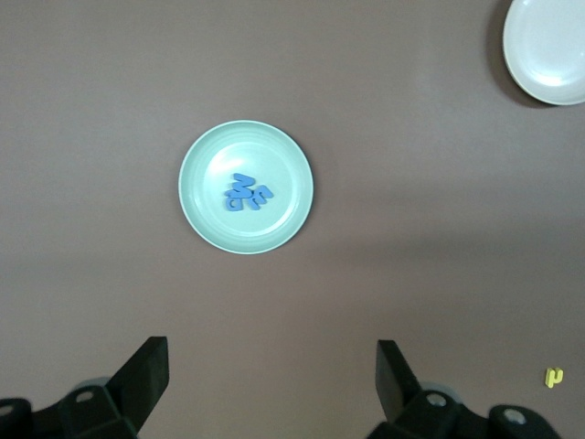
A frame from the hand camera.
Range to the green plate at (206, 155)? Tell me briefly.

53.4 cm from the camera.

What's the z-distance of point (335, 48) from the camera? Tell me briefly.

That's 52.4 cm.

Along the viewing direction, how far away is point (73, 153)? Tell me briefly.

Looks like 53.7 cm.

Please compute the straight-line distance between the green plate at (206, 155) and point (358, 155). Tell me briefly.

I get 23.4 cm.

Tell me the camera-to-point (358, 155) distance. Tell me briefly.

Roughly 55.2 cm.

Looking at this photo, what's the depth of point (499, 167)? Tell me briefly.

Its depth is about 56.3 cm.

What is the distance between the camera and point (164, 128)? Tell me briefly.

I'd say 53.6 cm.

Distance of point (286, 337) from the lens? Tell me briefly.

About 60.1 cm.

